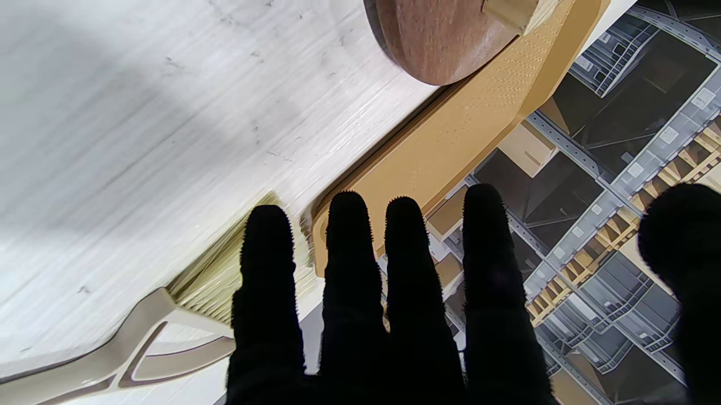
Input: The tan tray at <451, 140> vs pixel <145, 199>: is the first one farther from the camera? Write 1 for yes and 0 for no.
Output: 1
Input: how far away is the brush at <226, 280> from the camera in this shot
Output: The depth at the brush at <226, 280> is 18.3 cm.
Input: The tan tray at <451, 140> and the brush at <226, 280>: distance?
Output: The direct distance between the tan tray at <451, 140> and the brush at <226, 280> works out to 24.2 cm.
